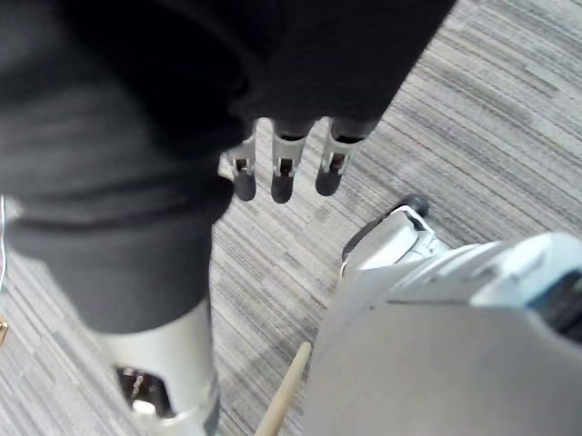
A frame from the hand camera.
Query: Is the spot at pixel (447, 45) at a shallower depth than the spot at pixel (471, 283)? True or false?
Result: false
Query: Report the point-to-point distance between the spot at pixel (447, 45) and the spot at pixel (232, 348). A rough figure will do.
Result: 76 cm
Query: the depth at the spot at pixel (223, 271)? A rough figure will do.
Result: 65 cm
